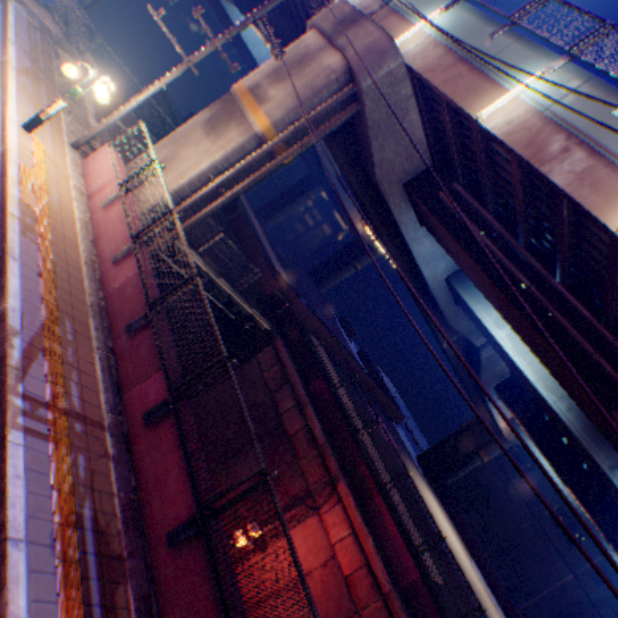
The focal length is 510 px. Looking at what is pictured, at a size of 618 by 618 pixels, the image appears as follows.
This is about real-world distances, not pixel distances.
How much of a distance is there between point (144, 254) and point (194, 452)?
18.8 feet

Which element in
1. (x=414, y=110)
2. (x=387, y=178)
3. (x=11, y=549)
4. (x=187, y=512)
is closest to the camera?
(x=11, y=549)

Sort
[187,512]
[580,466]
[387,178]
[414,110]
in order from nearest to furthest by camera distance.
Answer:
[187,512]
[414,110]
[387,178]
[580,466]

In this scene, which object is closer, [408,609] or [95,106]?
[408,609]

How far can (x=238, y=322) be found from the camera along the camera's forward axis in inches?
1011

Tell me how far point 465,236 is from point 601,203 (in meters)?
5.79

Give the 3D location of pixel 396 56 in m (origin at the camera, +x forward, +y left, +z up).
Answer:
(15.06, -2.63, 7.05)

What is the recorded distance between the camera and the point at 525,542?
4140 cm

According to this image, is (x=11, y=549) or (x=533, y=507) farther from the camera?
(x=533, y=507)

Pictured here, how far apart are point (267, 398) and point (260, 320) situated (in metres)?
3.59

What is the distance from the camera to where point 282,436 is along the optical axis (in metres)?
20.6

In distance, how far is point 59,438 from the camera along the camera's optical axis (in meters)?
7.75

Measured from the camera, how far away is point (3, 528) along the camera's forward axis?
6111mm

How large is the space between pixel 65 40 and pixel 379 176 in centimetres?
1559

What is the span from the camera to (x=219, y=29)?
253ft

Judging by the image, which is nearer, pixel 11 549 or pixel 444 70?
pixel 11 549

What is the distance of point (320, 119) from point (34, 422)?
11936mm

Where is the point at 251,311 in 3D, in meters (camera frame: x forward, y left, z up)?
(22.98, 2.33, -0.23)

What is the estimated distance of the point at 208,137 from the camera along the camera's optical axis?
55.6ft

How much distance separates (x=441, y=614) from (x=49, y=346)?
1312 centimetres

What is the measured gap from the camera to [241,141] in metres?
16.0

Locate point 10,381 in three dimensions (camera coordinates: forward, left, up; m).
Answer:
(7.75, 4.07, -1.07)

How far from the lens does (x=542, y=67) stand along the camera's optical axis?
1247 cm
